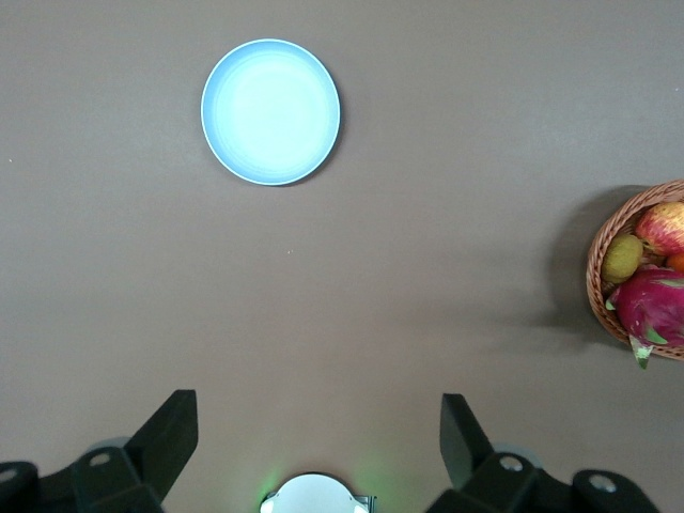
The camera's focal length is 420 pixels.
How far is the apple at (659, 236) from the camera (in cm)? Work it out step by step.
Actual size: about 6.8 cm
Opposite edges: (659, 204), (659, 254)
Apparent size = 254 - 204 = 50 px
Depth = focal length * actual size / apparent size = 420 * 6.8 / 50 = 57.1 cm
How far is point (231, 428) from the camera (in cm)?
70.1
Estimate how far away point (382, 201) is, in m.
0.623
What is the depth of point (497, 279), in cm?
63.9
